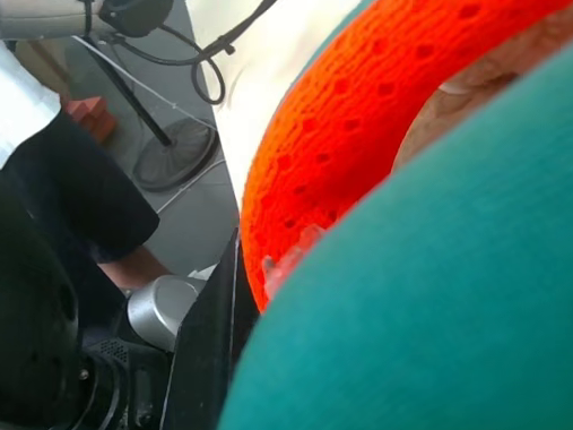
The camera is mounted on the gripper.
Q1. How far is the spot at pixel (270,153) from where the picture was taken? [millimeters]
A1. Roughly 62 millimeters.

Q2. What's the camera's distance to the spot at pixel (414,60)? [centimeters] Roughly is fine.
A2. Roughly 6 centimeters.

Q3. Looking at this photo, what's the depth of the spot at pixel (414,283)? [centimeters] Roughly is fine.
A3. Roughly 5 centimeters.

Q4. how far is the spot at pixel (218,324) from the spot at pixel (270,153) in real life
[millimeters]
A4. Roughly 26 millimeters.

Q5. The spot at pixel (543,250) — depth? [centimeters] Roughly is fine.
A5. Roughly 5 centimeters.

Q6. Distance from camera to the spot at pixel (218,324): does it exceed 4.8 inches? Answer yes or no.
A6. No.

